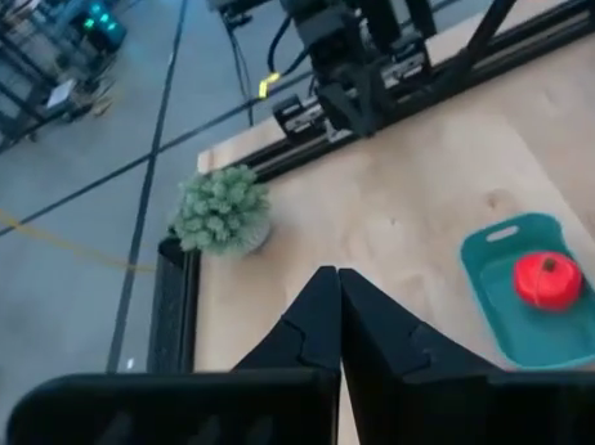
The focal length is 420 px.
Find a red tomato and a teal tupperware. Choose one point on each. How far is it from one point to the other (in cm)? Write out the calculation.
Red tomato: pixel (547, 273), depth ~ 39.8 cm
Teal tupperware: pixel (547, 340), depth ~ 41.4 cm
Difference across the image ~ 7.0 cm
Depth difference = 41.4 - 39.8 = 1.6 cm
Total distance = sqrt(difference across the image**2 + depth difference**2) = sqrt(7.0**2 + 1.6**2) = 7.2 cm
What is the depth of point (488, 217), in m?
0.52
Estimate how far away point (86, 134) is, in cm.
374.8
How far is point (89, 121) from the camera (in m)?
3.90
